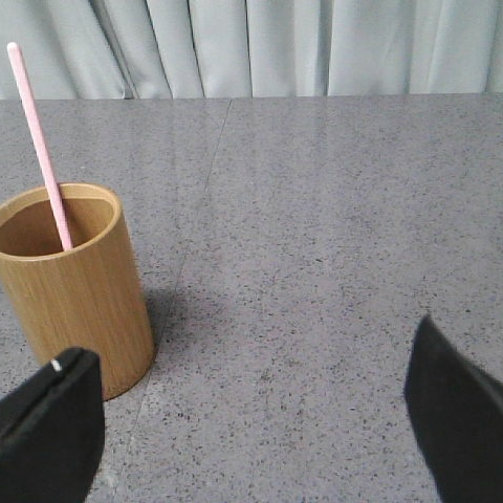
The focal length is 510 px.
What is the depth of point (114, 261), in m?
0.309
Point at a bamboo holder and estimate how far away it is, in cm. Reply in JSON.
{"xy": [78, 296], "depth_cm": 30.2}
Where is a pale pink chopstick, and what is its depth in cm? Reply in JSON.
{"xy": [15, 52], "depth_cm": 31.3}
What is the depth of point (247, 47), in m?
0.712
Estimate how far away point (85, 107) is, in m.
0.760
